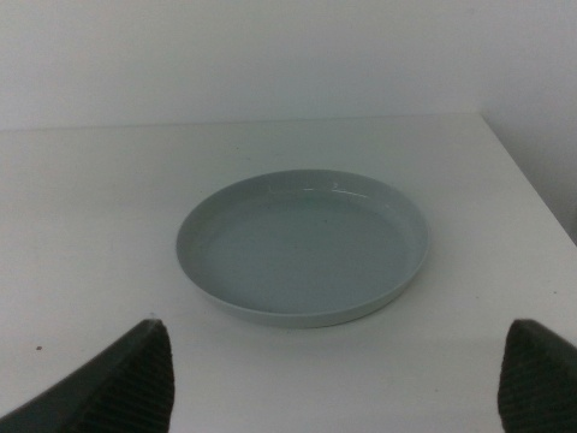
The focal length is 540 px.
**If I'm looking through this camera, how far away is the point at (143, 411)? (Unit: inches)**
4.0

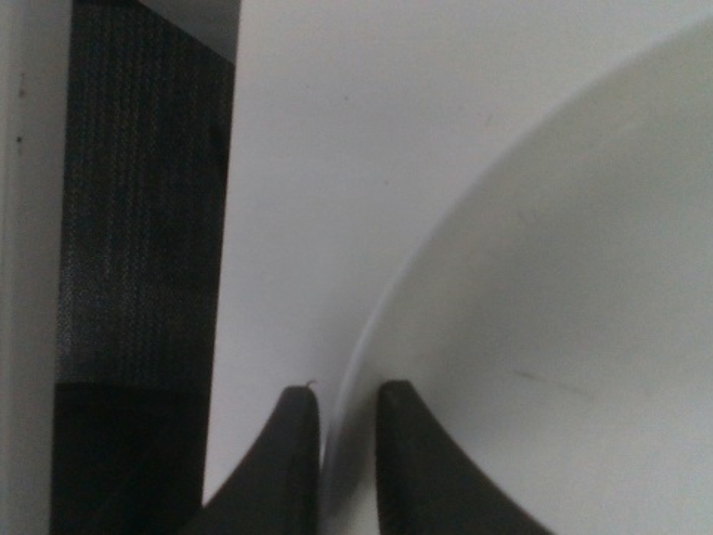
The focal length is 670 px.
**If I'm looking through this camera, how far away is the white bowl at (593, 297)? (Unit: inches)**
5.3

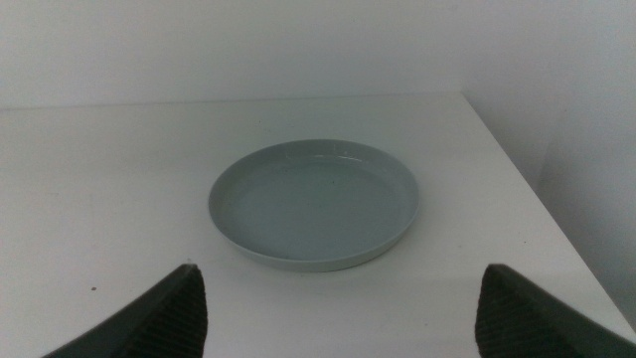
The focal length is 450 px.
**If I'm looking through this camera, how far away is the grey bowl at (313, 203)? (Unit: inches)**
16.0

